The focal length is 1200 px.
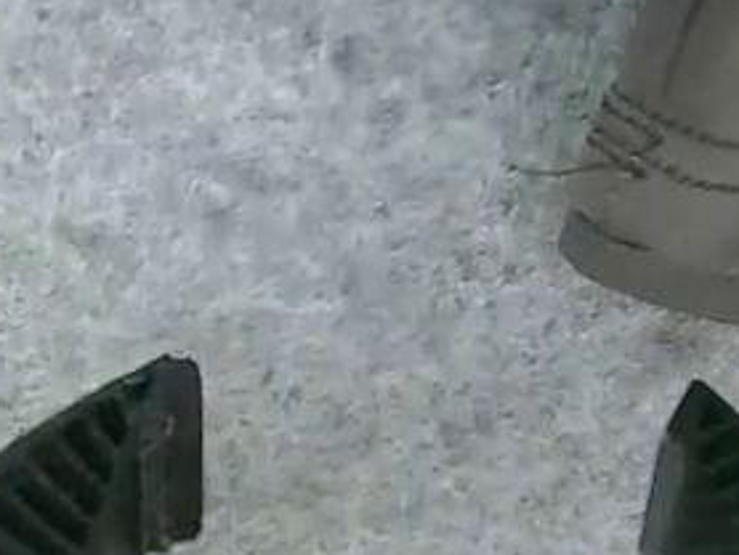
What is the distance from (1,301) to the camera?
8.02 inches

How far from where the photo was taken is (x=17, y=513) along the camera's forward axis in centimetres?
10.3

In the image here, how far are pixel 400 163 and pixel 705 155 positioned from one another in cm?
4.9

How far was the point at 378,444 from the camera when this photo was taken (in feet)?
0.727

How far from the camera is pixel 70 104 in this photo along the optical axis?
0.185 meters

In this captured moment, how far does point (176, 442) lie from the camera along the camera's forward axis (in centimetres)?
12.4

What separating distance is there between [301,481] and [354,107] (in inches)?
3.00

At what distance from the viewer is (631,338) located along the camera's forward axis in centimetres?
21.1

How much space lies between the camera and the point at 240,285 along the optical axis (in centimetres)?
20.3

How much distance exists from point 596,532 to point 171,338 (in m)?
0.089

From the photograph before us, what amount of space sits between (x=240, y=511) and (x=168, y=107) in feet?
0.273

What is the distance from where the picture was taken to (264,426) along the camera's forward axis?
0.717 feet

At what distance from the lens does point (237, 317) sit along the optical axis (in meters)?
0.206

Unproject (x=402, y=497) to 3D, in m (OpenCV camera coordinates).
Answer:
(0.006, 0.041, 0.228)

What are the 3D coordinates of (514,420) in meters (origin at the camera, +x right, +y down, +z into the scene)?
(0.026, 0.026, 0.219)

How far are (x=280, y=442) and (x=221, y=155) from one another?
0.059 metres

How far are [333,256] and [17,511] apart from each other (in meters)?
0.103

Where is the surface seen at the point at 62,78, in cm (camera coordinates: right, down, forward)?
(-4.8, -3.1, 18.3)
